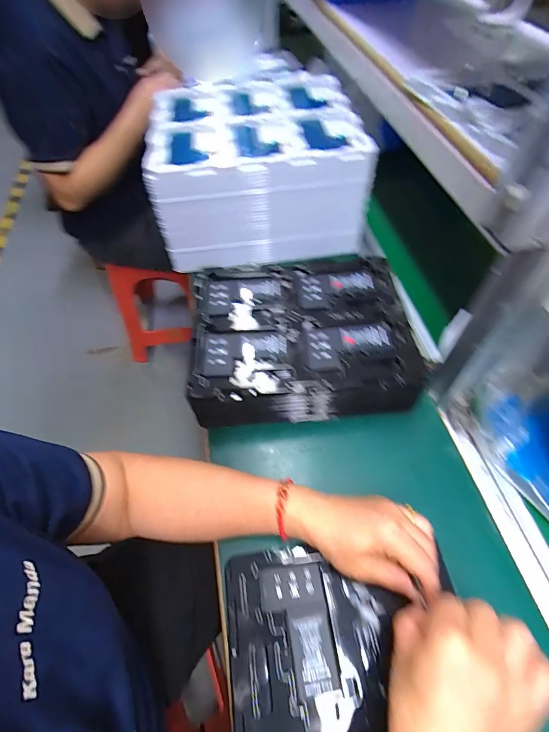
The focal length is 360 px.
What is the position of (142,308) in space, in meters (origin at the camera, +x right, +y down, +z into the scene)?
(-0.602, -0.260, 1.644)

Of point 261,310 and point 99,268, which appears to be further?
point 99,268

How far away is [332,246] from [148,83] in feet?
1.538

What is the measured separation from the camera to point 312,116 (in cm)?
57.9

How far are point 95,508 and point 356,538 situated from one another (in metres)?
0.237

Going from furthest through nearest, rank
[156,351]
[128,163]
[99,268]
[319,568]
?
[99,268] → [156,351] → [128,163] → [319,568]

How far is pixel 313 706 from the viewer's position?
30.9cm

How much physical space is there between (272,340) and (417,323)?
8.73 inches

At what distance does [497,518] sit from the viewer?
405mm

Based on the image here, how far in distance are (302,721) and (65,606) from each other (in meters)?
0.219

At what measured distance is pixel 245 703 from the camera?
12.17 inches

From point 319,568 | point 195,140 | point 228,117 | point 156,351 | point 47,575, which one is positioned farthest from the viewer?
point 156,351

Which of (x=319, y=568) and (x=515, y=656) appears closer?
(x=515, y=656)

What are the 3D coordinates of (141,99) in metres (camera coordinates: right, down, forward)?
(-0.248, -0.497, 0.673)

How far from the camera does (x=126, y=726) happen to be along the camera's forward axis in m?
0.252

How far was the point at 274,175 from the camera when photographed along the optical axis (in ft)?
1.679

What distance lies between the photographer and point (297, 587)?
35.9cm

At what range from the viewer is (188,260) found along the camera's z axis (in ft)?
1.987

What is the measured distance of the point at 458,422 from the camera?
1.493ft

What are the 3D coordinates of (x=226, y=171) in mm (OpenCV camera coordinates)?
(-66, -267, 494)

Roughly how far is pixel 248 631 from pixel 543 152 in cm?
43.8

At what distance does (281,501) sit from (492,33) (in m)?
0.778

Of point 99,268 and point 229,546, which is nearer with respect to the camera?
point 229,546
